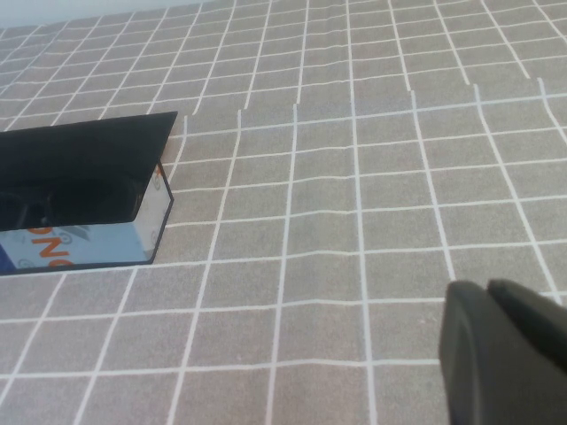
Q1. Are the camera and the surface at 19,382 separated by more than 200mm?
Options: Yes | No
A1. Yes

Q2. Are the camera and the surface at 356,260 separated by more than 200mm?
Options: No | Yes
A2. Yes

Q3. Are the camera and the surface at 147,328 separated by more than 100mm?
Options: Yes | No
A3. Yes

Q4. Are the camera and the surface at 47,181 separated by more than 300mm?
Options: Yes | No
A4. Yes

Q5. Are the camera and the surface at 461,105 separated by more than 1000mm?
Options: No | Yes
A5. No

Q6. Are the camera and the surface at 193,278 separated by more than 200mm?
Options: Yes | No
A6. Yes

